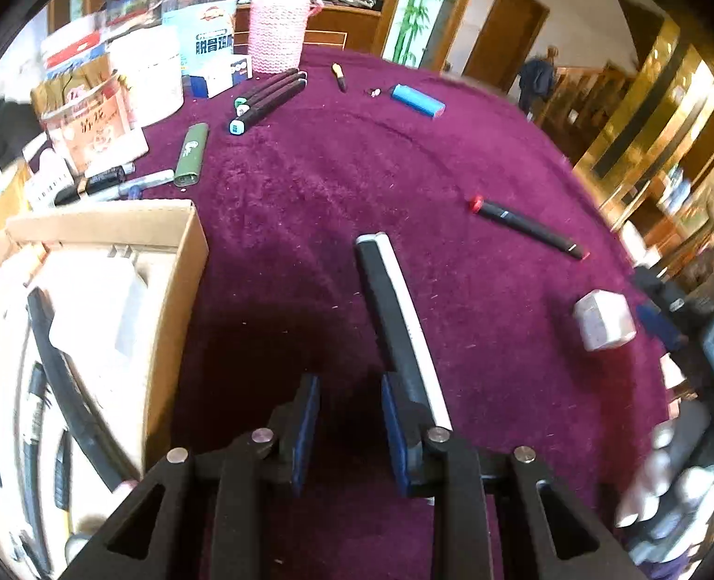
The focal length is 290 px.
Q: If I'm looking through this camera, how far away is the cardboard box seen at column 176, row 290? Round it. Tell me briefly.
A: The cardboard box seen at column 176, row 290 lies at roughly 10 centimeters from the camera.
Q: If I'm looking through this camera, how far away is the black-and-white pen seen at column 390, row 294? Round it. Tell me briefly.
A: The black-and-white pen seen at column 390, row 294 lies at roughly 15 centimeters from the camera.
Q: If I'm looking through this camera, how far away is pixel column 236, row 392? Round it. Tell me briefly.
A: Pixel column 236, row 392 lies at roughly 12 centimeters from the camera.
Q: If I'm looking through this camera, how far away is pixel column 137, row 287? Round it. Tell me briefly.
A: Pixel column 137, row 287 lies at roughly 11 centimeters from the camera.
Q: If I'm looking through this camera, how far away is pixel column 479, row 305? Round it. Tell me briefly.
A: Pixel column 479, row 305 lies at roughly 17 centimeters from the camera.
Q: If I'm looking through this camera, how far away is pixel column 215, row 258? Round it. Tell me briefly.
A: Pixel column 215, row 258 lies at roughly 15 centimeters from the camera.
